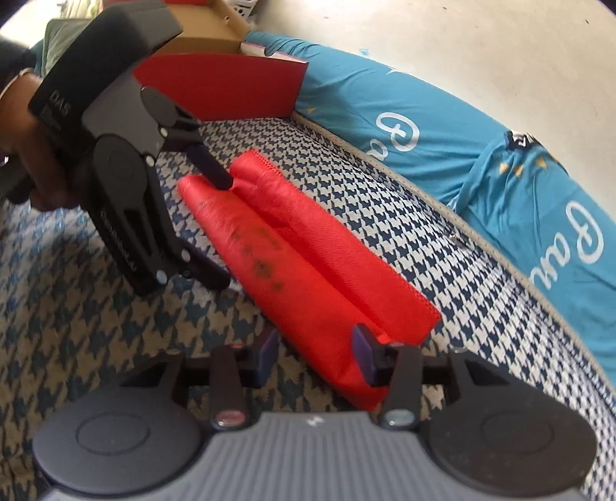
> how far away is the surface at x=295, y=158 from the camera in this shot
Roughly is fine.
Looking through the camera, the surface at x=295, y=158 is about 37 centimeters away.
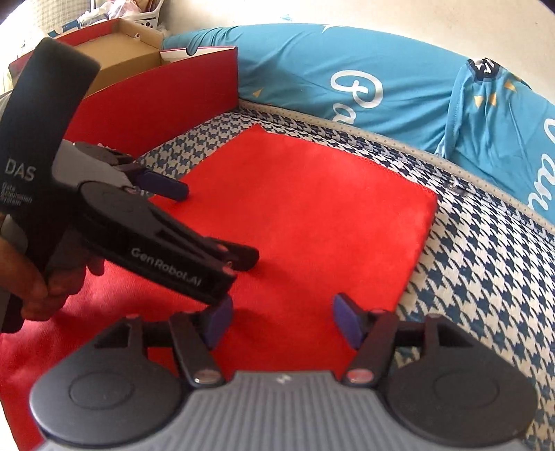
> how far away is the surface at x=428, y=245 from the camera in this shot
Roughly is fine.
Looking through the camera, the surface at x=428, y=245 is about 20 centimeters away.
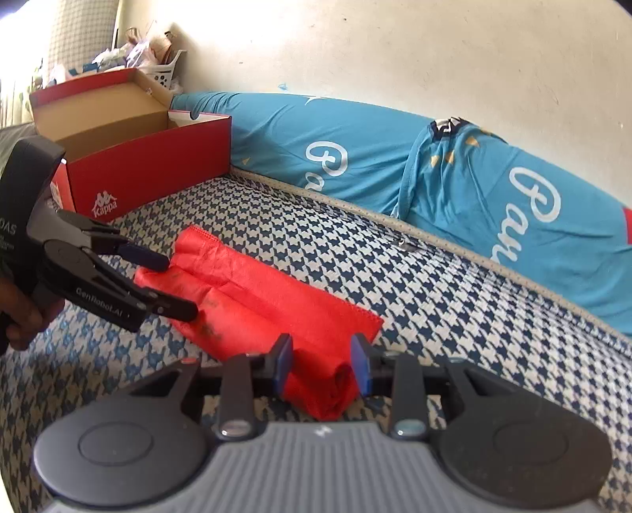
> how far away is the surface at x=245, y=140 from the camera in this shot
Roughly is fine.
Looking through the camera, the surface at x=245, y=140 is about 53 centimeters away.
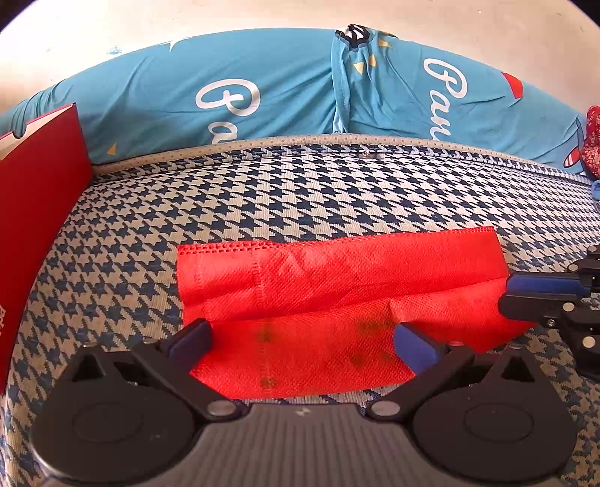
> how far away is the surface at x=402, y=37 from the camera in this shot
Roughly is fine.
Looking through the camera, the surface at x=402, y=37 is about 33 centimeters away.
